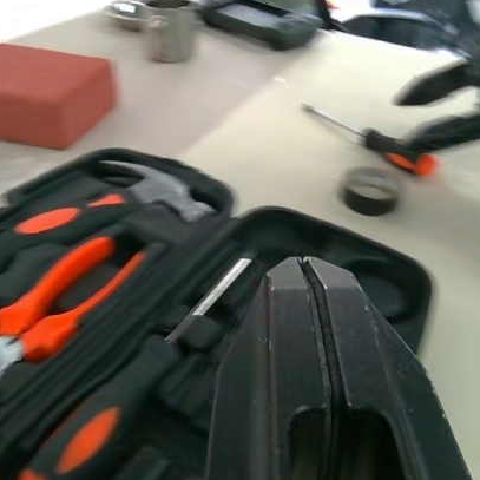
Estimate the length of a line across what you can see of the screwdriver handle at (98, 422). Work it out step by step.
Actual span ≈ 3.1 cm
Edge pixels: (80, 405), (130, 452)
Apparent span = √((130 - 80)² + (452 - 405)²) = 69 px
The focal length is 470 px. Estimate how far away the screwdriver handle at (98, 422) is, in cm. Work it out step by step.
Depth = focal length × actual span / apparent span = 470 × 3.1 / 69 = 21.1 cm
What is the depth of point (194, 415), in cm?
22.0
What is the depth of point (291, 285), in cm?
7.7
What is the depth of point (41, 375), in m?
0.217
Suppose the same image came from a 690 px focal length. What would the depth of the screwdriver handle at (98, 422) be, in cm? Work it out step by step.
Depth = focal length × actual span / apparent span = 690 × 3.1 / 69 = 31.0 cm
